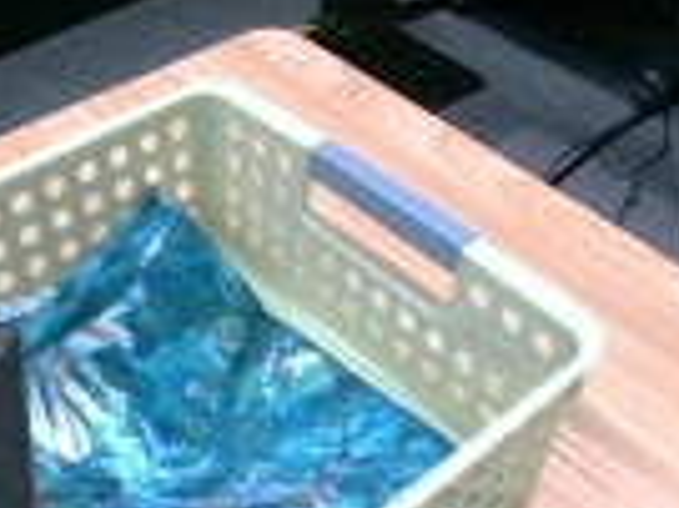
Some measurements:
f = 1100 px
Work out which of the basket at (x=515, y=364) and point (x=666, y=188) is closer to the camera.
the basket at (x=515, y=364)

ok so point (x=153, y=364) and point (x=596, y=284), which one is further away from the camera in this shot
point (x=596, y=284)

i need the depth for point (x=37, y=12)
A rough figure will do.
approximately 1565 millimetres

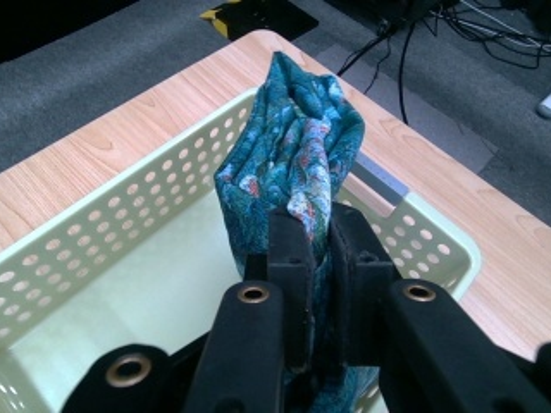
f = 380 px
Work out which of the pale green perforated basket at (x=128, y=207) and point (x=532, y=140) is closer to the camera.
the pale green perforated basket at (x=128, y=207)

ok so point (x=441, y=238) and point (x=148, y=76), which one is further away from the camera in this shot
point (x=148, y=76)

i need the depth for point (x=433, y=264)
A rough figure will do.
approximately 270 millimetres

